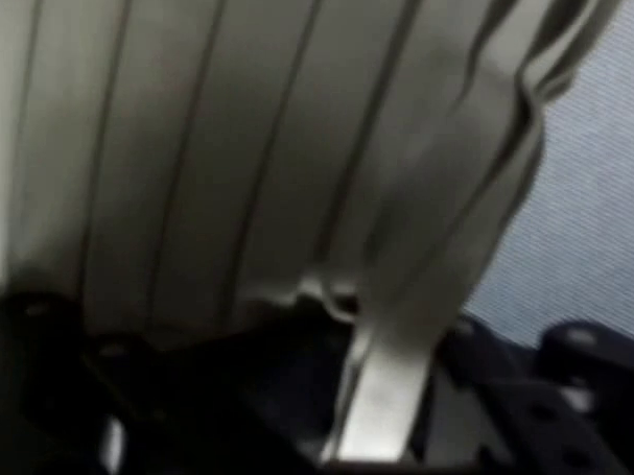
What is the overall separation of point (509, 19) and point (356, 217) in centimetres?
3.9

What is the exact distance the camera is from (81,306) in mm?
129

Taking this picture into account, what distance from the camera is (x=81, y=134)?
121mm

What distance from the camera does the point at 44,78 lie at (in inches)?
4.60

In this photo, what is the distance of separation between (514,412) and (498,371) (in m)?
0.016

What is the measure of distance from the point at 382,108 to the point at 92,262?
5.5 centimetres

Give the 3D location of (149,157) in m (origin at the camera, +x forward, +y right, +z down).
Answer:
(0.125, -0.028, -0.013)

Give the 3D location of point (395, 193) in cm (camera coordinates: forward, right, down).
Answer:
(13.1, 1.3, -0.7)

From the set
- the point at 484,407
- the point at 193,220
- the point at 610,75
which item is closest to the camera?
the point at 484,407

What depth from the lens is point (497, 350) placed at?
129mm

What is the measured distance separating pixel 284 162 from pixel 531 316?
0.147m

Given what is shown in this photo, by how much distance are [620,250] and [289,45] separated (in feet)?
0.520

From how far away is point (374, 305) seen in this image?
132 millimetres

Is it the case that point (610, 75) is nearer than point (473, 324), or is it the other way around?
point (473, 324)

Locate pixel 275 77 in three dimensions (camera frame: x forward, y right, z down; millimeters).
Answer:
(123, -7, -26)

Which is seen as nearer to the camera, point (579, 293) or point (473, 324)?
point (473, 324)

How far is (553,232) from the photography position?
24.7 cm

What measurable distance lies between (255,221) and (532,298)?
143mm

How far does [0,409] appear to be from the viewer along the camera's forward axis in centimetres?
9.5

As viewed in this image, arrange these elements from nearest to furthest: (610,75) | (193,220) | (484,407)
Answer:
1. (484,407)
2. (193,220)
3. (610,75)

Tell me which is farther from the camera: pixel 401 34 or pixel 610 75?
pixel 610 75

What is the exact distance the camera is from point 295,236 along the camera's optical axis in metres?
0.133

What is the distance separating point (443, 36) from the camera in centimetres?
12.4
